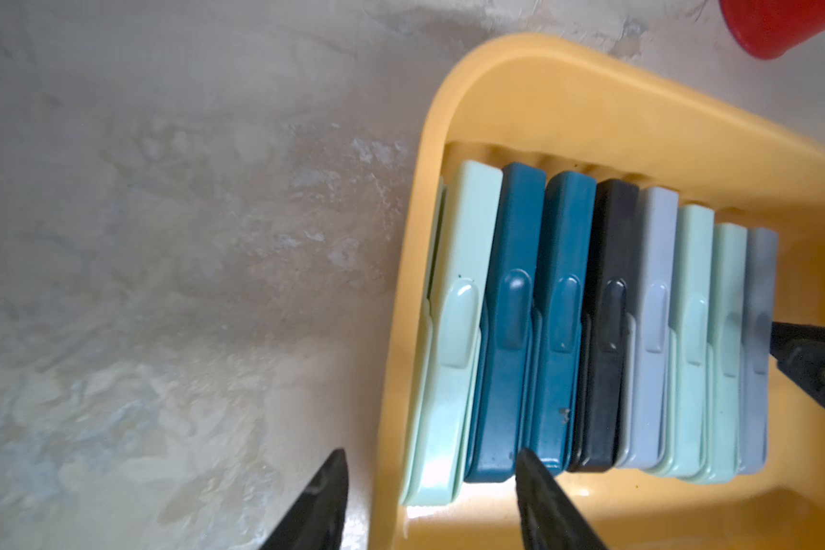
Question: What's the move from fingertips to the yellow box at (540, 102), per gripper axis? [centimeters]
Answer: Roughly 4.1 cm to the right, 8.9 cm up and 8.5 cm forward.

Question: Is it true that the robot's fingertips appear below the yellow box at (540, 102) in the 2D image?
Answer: Yes.

